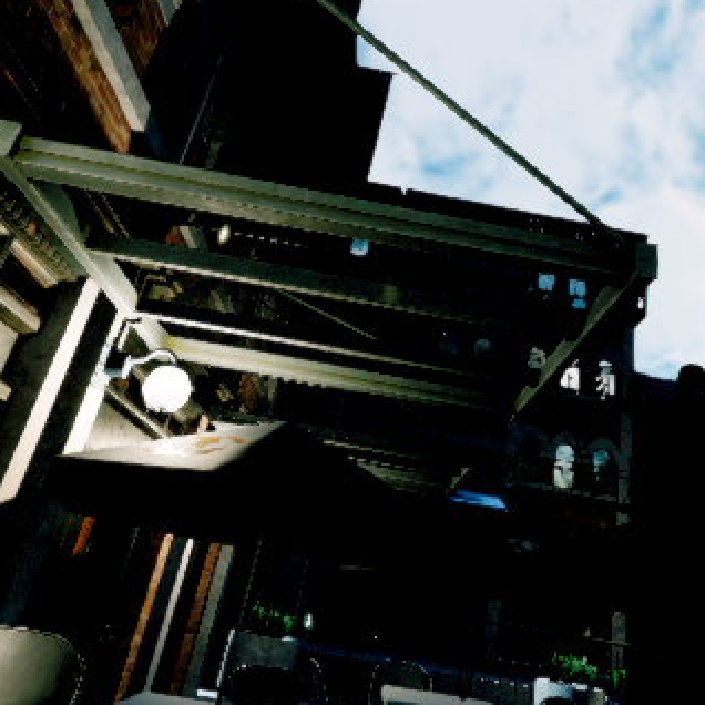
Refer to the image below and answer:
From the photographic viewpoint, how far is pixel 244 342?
30.3 feet

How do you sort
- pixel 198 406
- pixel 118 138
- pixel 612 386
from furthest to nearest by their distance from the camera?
pixel 612 386
pixel 198 406
pixel 118 138

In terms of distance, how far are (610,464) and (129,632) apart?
13953 mm

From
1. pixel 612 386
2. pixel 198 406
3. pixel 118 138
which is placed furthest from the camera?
pixel 612 386

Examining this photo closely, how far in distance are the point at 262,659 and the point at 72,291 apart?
26.3 feet

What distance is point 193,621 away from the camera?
10938mm

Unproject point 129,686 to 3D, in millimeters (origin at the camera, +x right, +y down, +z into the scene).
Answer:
(-2159, 3279, 8171)

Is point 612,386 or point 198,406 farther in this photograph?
point 612,386

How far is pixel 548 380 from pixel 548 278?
16324 millimetres

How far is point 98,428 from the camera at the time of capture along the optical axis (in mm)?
6271

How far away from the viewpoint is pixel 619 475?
18.2 metres

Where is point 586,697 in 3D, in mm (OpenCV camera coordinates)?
(3575, 5036, 11026)

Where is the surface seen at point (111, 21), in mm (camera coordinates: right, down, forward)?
(-1385, -1966, 4149)

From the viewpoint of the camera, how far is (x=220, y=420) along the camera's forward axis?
27.1 feet

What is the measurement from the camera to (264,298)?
1045 centimetres

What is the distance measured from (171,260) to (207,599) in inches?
323

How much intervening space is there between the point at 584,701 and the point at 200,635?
5.68 m

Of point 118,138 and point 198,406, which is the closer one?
point 118,138

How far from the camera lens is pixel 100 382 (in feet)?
16.7

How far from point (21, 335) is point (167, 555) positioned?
4.41m

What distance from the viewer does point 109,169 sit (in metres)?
3.29

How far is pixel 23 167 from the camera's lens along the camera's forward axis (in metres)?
3.33
